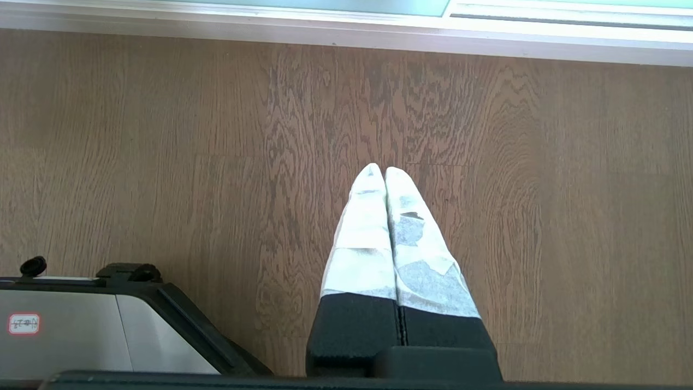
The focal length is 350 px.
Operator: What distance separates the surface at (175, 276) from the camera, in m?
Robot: 0.63 m.
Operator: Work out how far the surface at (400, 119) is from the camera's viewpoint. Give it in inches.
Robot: 26 in.
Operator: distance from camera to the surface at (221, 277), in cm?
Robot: 63 cm.
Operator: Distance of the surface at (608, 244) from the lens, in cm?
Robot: 66 cm.
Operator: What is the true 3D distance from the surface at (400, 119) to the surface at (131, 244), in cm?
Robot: 55 cm.
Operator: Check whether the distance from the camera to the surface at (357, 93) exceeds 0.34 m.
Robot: Yes.
